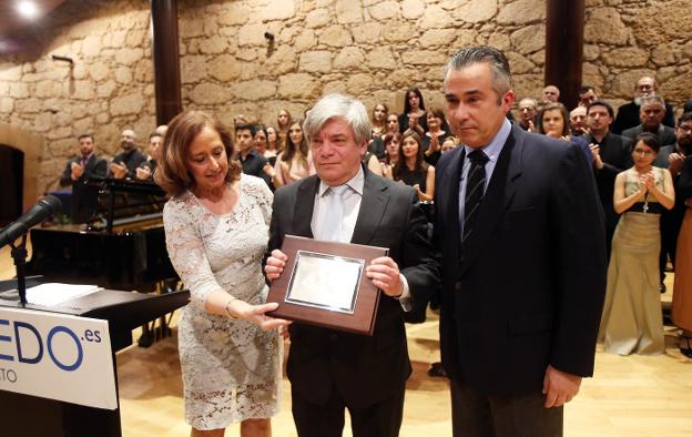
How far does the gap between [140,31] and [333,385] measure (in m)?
9.43

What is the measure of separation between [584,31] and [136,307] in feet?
21.9

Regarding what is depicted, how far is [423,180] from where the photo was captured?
4773 mm

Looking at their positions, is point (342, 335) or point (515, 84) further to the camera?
point (515, 84)

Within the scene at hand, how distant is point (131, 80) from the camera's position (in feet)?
32.2

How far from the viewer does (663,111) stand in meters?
4.76

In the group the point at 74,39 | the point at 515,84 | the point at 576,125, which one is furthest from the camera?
the point at 74,39

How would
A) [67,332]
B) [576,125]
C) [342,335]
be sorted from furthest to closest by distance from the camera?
1. [576,125]
2. [342,335]
3. [67,332]

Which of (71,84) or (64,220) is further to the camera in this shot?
(71,84)

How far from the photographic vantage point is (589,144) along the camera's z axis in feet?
14.4

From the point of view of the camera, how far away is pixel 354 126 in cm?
156

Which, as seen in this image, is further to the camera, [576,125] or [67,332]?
[576,125]

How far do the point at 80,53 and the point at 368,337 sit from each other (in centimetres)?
1046

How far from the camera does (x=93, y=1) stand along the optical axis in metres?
9.94

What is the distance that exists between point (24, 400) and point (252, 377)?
73cm

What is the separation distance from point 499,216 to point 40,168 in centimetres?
1135

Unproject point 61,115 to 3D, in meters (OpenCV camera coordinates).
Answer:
(-5.37, -1.94, 10.53)

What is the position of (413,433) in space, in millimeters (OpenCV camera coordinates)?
(350, 1118, 2904)

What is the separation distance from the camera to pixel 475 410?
1667mm

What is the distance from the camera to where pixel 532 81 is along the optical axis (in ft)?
23.0

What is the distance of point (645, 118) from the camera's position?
475 cm

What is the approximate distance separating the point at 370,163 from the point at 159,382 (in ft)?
7.16

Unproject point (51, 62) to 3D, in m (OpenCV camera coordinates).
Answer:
(-5.54, -2.93, 10.49)
